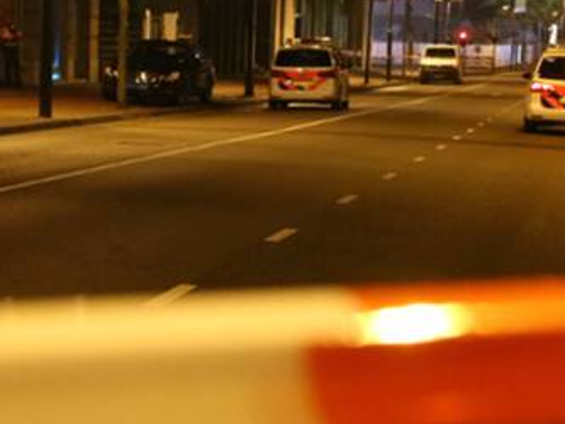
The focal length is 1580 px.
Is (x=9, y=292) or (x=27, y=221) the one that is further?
(x=27, y=221)

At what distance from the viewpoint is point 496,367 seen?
2.21 meters

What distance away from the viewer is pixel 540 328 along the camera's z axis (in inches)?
89.8

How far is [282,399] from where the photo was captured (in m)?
2.09

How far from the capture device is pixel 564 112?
105ft

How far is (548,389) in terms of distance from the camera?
7.33 feet

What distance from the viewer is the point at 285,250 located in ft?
41.1

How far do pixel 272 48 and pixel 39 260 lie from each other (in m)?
62.8

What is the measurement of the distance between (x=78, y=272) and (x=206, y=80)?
29.8 metres

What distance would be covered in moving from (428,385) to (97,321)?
46cm

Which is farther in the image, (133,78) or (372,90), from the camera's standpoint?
(372,90)

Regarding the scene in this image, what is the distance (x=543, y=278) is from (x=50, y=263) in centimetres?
361

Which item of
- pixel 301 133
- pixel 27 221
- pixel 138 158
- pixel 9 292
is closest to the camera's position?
pixel 9 292

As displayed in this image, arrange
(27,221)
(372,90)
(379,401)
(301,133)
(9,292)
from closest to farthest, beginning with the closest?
(379,401)
(9,292)
(27,221)
(301,133)
(372,90)

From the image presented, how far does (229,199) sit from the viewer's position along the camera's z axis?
16475 millimetres

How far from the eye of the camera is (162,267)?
11.3m

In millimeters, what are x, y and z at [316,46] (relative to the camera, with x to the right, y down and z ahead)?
(878, -4290, 40965)

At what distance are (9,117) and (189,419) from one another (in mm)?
27698

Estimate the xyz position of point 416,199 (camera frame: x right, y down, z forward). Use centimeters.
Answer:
(148, -14, 1753)

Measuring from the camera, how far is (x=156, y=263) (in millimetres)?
11477

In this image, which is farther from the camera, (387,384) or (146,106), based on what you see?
(146,106)

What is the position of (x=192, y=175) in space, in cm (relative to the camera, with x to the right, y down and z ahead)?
(-110, -45, 1934)

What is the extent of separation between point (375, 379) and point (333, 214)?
13.3 meters
